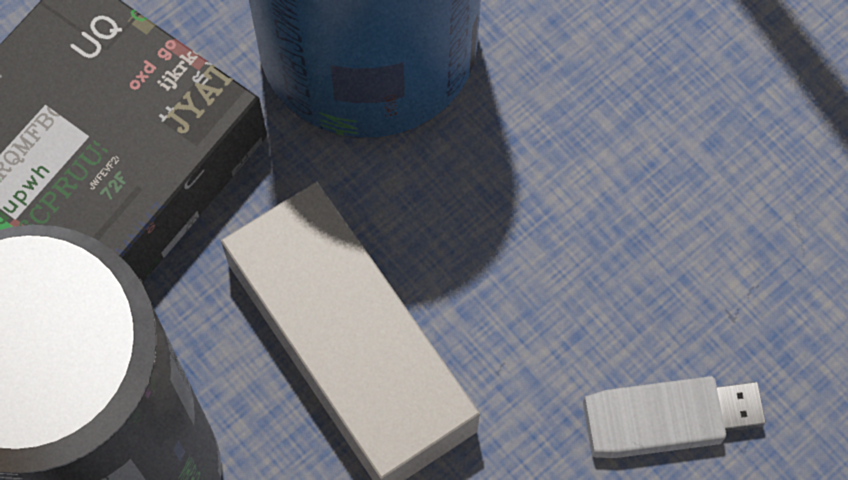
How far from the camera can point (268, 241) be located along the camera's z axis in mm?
473

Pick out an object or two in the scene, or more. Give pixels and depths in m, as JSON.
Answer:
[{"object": "block", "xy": [350, 336], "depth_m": 0.464}]

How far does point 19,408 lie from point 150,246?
0.140m

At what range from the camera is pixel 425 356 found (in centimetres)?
46.2

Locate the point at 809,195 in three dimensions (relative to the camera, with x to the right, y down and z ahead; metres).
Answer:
(0.114, -0.013, 0.502)

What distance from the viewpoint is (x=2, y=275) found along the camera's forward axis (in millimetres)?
351

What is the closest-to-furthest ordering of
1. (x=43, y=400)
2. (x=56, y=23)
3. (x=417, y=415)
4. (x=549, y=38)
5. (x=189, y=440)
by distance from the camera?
(x=43, y=400), (x=189, y=440), (x=417, y=415), (x=56, y=23), (x=549, y=38)

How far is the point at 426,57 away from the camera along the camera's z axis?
0.463 metres

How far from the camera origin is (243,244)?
47.2cm

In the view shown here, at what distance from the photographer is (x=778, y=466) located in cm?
47.4

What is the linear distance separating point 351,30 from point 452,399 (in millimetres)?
102

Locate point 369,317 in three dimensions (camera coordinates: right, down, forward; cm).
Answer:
(-1.5, 2.1, 46.5)

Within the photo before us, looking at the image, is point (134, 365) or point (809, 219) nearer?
point (134, 365)

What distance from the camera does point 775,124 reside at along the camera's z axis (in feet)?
1.671

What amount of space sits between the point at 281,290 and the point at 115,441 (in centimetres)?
12.5

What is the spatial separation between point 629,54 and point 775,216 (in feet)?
0.218

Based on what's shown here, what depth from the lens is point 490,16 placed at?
0.521 m

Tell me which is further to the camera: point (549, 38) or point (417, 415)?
point (549, 38)
